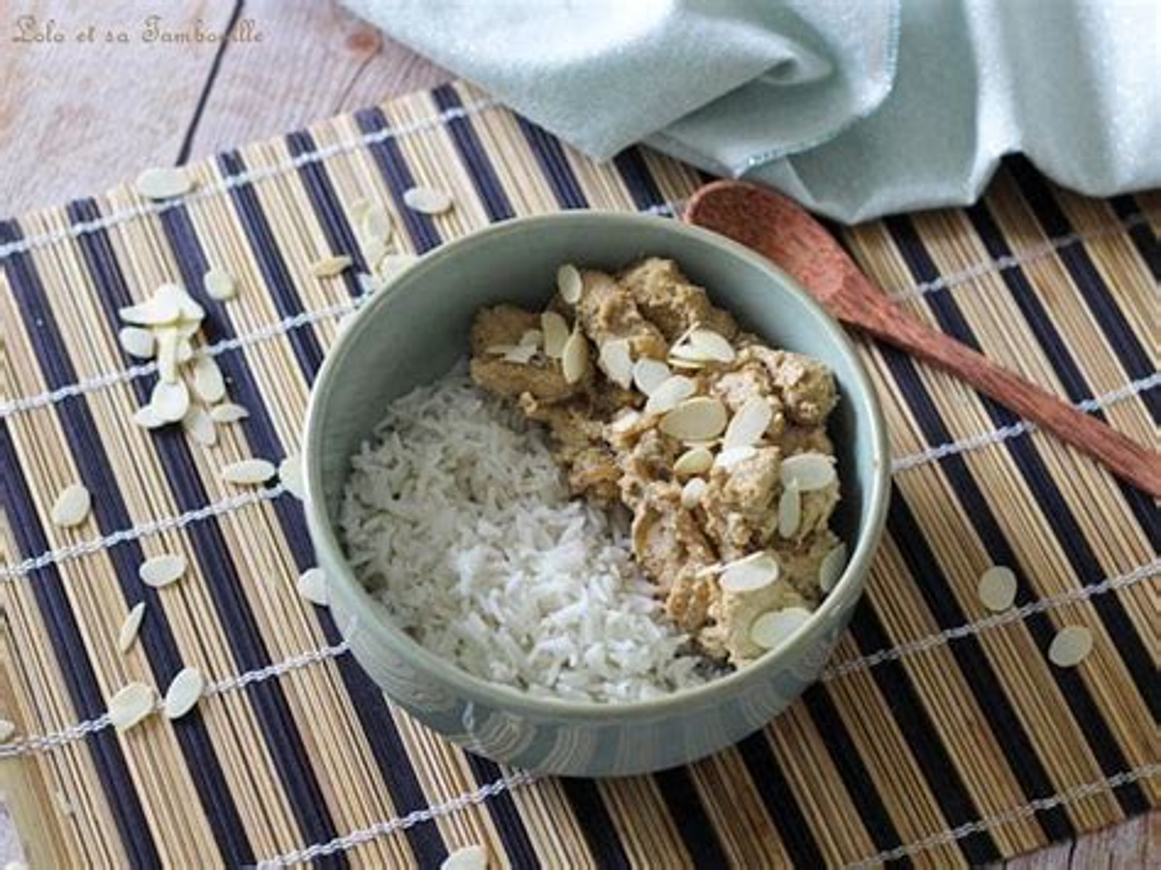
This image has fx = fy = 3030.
> Find the real distance, not the image one, between the bowl rim at (x=567, y=704) and the grey ceramic bowl at (x=437, y=344).
About 12.7 centimeters
> The spot at pixel (x=278, y=444) to the spot at pixel (x=28, y=486), how far?
About 6.8 centimeters
> Compute the norm of the vector from the spot at pixel (x=194, y=236) to the spot at pixel (x=1083, y=113).
About 25.8 centimeters
> Find the distance between the grey ceramic bowl at (x=437, y=344) and the camera.
About 80.4 centimeters
> the spot at pixel (x=194, y=236) further than 200 centimeters from cam
Reply YES or NO.
NO
> Which is farther out, the bowl rim or the spot at pixel (x=1083, y=113)?
The spot at pixel (x=1083, y=113)
> Find the depth of the spot at pixel (x=278, y=444).
About 82.5 centimeters
> Let me know the depth of the spot at pixel (x=28, y=486).
About 81.4 centimeters
